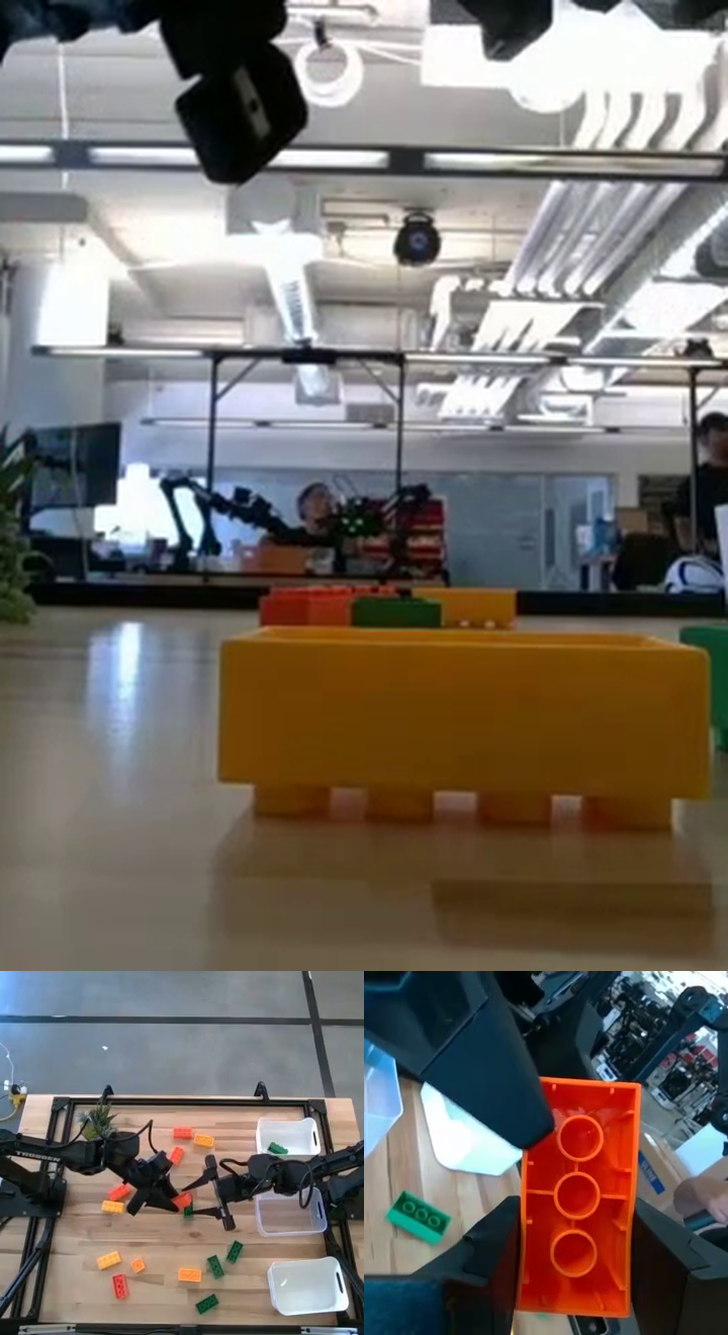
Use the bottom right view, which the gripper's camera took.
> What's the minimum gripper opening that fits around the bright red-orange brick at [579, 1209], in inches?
1.3
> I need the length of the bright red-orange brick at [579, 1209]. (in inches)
2.7
